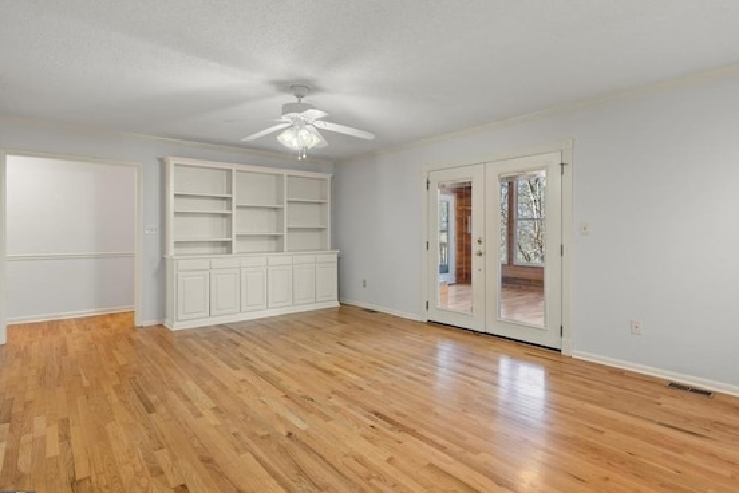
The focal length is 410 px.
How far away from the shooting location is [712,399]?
3.01 metres

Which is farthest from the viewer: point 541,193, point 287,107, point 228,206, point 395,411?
point 228,206

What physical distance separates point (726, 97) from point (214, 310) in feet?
18.8

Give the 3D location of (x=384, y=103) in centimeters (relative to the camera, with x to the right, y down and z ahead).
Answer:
(15, -138, 395)

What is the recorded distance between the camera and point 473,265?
5.00 meters

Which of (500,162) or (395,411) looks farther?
(500,162)

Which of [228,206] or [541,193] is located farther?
[228,206]

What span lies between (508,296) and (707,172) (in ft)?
7.18

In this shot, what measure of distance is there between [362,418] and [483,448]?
804mm

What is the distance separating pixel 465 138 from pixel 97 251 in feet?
18.4

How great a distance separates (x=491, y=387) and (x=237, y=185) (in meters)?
4.49

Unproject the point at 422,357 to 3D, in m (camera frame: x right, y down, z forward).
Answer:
(0.52, 1.08, 4.09)

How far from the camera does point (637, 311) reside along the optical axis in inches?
142

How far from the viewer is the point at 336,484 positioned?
6.78 feet

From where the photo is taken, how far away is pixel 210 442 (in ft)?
8.10

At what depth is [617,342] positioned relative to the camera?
147 inches

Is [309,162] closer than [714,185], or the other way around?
[714,185]

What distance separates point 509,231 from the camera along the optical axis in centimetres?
458

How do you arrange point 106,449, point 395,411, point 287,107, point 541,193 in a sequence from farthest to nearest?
point 541,193, point 287,107, point 395,411, point 106,449

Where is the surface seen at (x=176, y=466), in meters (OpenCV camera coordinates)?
(-1.00, 1.14, 2.22)

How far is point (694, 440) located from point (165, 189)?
5.91 m

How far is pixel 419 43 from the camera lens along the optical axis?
2.69 metres

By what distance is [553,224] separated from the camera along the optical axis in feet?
13.7
